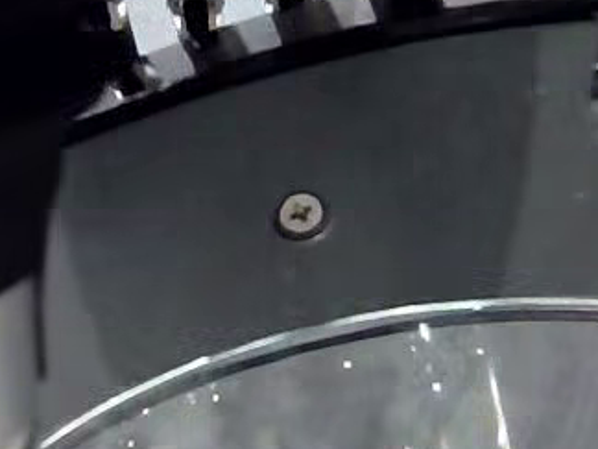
Query: Check if pixel x=298, y=235 is closer to camera than pixel x=552, y=440. (Y/N)
Result: Y.
Query: Check if pixel x=74, y=359 is closer to camera than pixel x=381, y=106. (Y/N)
Result: N.
Query: Check if pixel x=392, y=122 is closer to camera than pixel x=445, y=226. (Y/N)
Result: Y.
Query: Between pixel x=467, y=187 and pixel x=381, y=106, how far is it? In cm, please. No need to be exact. Just the number.
Result: 4
Query: what is distance of pixel x=467, y=187 to the camera
In cm, please. No need to be exact. Just the number.
Result: 16
Query: Give the 3D distance separating pixel x=298, y=235 and pixel x=392, y=122. In cm, please. No need to be exact. Just the number.
Result: 4
